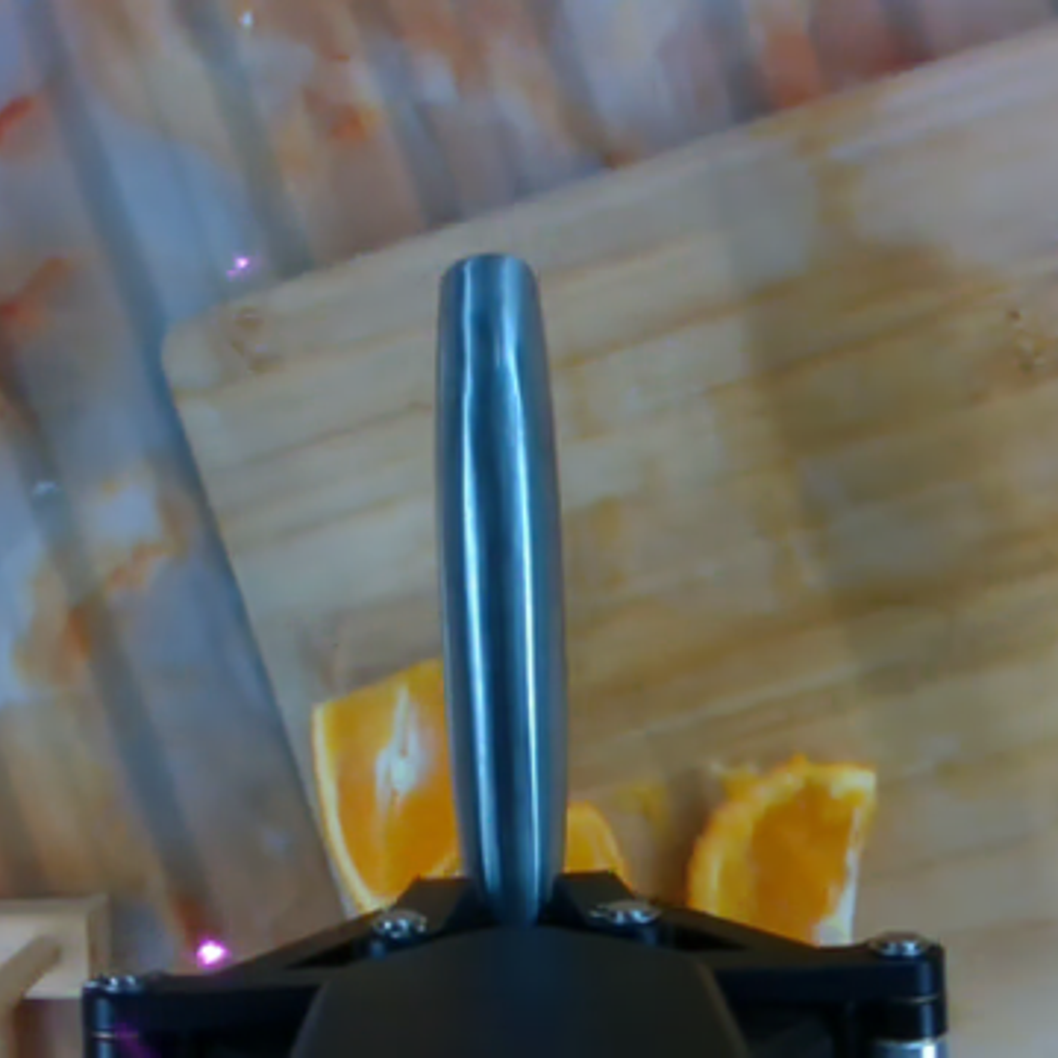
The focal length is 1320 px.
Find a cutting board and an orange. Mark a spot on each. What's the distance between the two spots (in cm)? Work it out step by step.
Cutting board: pixel (1006, 468), depth ≈ 31.7 cm
Orange: pixel (786, 836), depth ≈ 30.2 cm
Gap across the image ≈ 10.1 cm
Depth gap = 31.7 - 30.2 = 1.5 cm
Total distance = √(gap across the image² + depth gap²) = √(10.1² + 1.5²) = 10.2 cm
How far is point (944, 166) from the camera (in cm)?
31.3
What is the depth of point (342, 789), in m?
0.298
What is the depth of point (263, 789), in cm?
35.0
